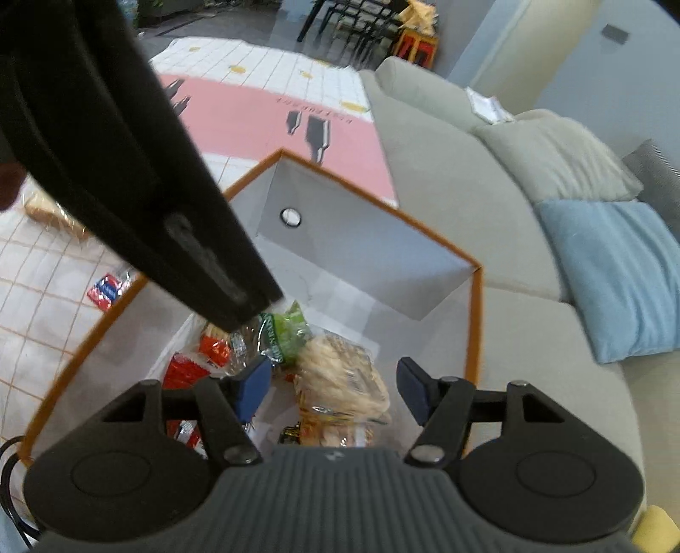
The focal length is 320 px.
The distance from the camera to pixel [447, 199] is 54.3 centimetres.
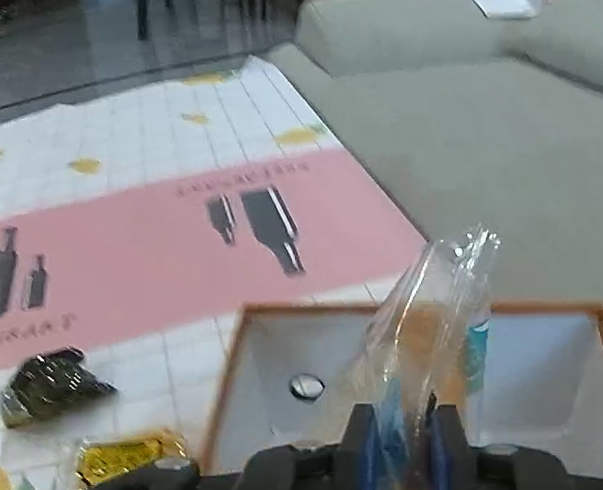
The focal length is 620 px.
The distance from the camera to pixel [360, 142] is 80.2 centimetres.
